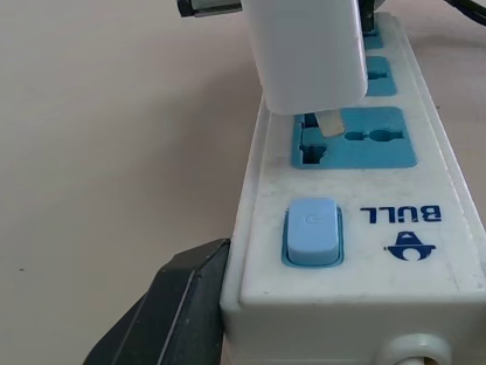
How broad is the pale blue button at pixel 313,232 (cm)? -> 1.2 centimetres
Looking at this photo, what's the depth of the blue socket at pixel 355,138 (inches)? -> Maybe 5.4 inches.
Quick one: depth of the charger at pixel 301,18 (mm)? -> 89 millimetres.
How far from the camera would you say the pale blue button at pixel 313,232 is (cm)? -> Approximately 9.8 centimetres.
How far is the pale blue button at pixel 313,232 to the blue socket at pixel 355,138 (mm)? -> Roughly 49 millimetres.
